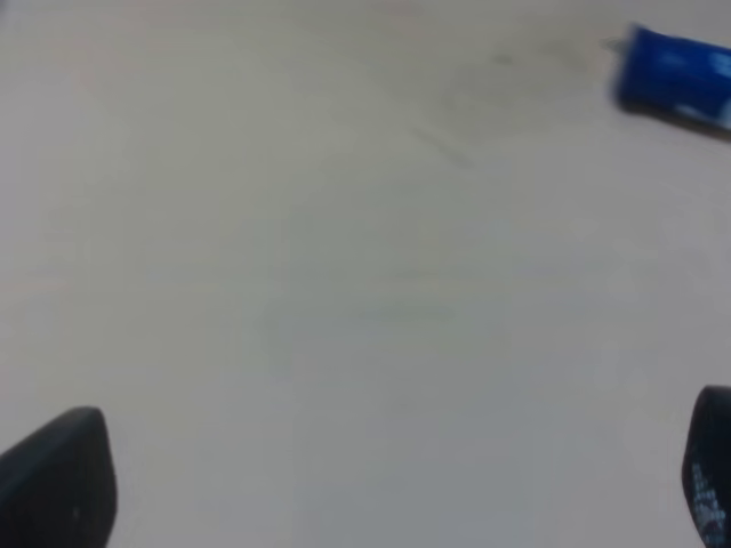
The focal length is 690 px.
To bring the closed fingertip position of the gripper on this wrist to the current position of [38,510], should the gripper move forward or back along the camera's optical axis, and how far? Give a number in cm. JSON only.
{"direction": "back", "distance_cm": 2.5}

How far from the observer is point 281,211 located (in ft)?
1.389

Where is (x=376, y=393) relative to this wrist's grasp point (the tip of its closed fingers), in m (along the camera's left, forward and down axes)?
(0.001, 0.241, 0.031)

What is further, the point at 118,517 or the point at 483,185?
the point at 483,185

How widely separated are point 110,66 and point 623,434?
0.399m

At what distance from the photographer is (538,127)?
18.69 inches

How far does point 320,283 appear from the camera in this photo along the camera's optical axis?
0.398 m

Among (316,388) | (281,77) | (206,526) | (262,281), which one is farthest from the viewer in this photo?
(281,77)

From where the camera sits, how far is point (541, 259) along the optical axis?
0.417m

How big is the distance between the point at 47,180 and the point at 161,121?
0.080 metres

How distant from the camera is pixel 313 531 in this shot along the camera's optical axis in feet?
1.074

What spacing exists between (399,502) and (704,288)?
0.226 metres

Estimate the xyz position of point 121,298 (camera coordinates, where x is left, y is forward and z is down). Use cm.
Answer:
(13.9, 38.5, 1.1)

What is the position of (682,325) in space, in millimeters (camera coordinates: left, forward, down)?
(-178, 401, 27)

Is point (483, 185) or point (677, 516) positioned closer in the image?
point (677, 516)

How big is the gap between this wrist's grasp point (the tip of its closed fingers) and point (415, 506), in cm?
22.8

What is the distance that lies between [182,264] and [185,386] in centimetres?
7.6

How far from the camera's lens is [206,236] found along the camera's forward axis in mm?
410

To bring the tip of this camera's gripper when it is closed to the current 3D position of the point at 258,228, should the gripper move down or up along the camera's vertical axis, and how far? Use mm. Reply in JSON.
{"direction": "up", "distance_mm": 60}

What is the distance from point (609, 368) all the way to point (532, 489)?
0.084 m

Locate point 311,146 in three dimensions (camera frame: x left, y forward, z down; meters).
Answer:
(0.040, 0.453, -0.086)

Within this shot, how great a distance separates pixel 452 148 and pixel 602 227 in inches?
4.26

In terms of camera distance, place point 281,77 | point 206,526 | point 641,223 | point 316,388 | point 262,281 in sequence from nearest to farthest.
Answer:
1. point 206,526
2. point 316,388
3. point 262,281
4. point 641,223
5. point 281,77

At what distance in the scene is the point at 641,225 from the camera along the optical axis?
43.7cm

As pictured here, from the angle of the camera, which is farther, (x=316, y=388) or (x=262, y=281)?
(x=262, y=281)

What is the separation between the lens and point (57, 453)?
10.4 centimetres

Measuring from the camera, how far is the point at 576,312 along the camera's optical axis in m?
0.400
